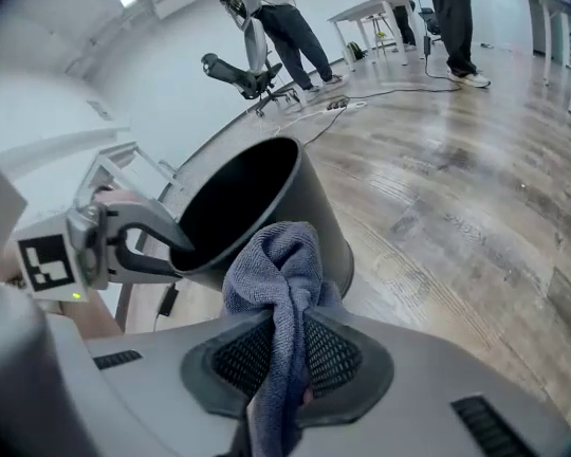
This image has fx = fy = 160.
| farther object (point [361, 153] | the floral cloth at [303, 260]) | Not in the image |
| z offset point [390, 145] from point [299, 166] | 302 mm |
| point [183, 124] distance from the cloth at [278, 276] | 3685 mm |
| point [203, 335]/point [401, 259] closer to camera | Point [203, 335] |
